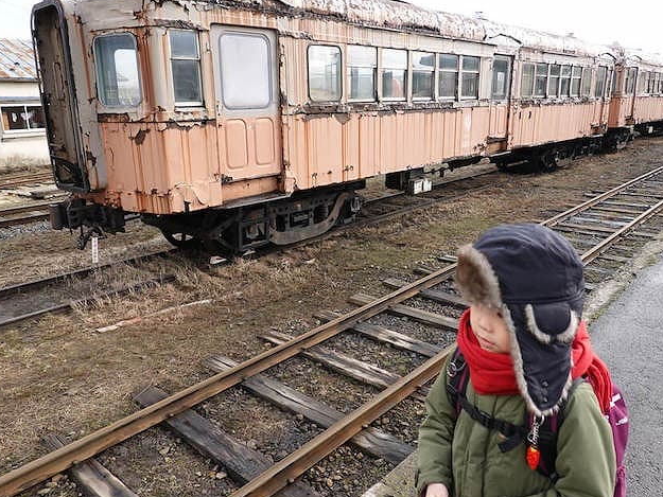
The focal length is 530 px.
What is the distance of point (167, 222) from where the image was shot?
7.14 m

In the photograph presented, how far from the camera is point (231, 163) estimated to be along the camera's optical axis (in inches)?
252

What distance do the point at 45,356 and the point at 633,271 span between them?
6.71 metres

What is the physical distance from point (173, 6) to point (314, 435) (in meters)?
4.51

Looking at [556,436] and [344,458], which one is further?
[344,458]

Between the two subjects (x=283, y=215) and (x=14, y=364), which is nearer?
(x=14, y=364)

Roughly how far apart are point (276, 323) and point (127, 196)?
93.6 inches

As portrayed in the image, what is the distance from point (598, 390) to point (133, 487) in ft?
8.91

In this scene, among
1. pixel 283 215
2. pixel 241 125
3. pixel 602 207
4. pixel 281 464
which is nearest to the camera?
pixel 281 464

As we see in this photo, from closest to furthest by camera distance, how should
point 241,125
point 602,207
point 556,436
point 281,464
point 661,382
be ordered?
point 556,436 → point 281,464 → point 661,382 → point 241,125 → point 602,207

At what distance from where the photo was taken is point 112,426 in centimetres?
350

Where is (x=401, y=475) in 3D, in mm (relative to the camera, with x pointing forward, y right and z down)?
(3057, 404, 1309)

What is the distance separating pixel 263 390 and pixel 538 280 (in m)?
3.07

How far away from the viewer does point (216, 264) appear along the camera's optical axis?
285 inches

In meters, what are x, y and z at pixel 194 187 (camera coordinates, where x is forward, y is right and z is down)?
(6.02, -1.56, -0.70)

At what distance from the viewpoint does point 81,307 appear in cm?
577

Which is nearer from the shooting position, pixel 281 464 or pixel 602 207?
pixel 281 464

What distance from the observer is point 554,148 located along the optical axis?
15306mm

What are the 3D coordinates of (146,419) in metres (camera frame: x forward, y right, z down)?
(3.66, -1.27, 1.18)

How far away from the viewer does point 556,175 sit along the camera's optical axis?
14.9 m

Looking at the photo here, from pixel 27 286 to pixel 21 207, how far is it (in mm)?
5705

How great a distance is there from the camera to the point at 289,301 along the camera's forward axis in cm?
610

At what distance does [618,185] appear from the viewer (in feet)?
41.0
